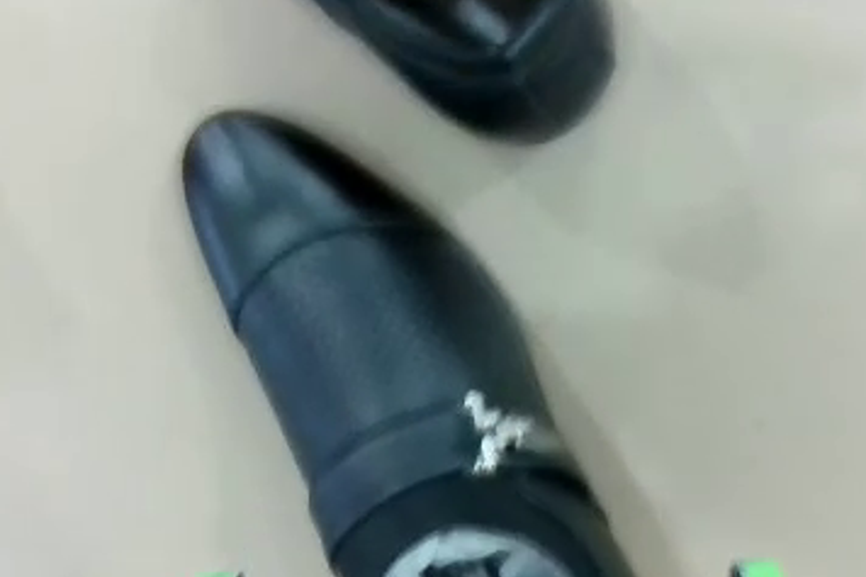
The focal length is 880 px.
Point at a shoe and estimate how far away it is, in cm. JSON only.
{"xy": [436, 527], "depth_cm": 24.5}
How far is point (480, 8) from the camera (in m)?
0.235
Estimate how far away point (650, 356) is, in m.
0.324
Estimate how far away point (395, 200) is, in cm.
31.0
